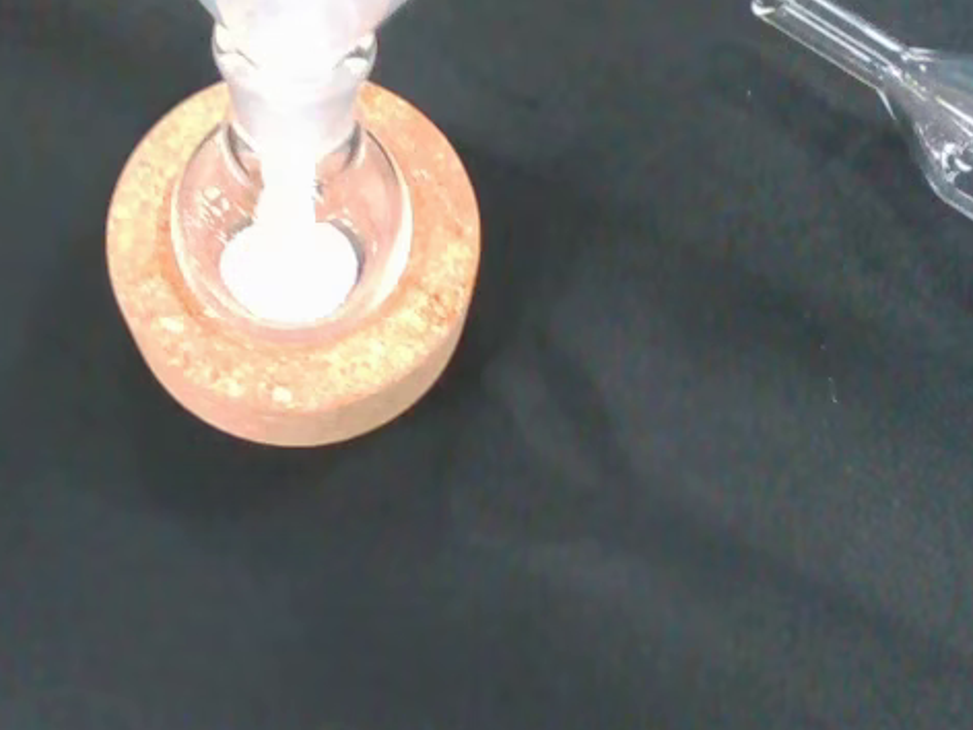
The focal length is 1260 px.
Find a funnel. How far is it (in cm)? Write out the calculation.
Location: (304, 231)
Edges: (125, 177), (469, 185)
Span in the image = √((469 − 125)² + (185 − 177)²) = 344 px
True span ≈ 7.2 cm
Distance from the camera = focal length × true span ÷ span in the image = 1260 × 7.2 ÷ 344 = 26.4 cm
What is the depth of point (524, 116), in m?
0.30
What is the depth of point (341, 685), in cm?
26.3
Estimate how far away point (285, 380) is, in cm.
25.2
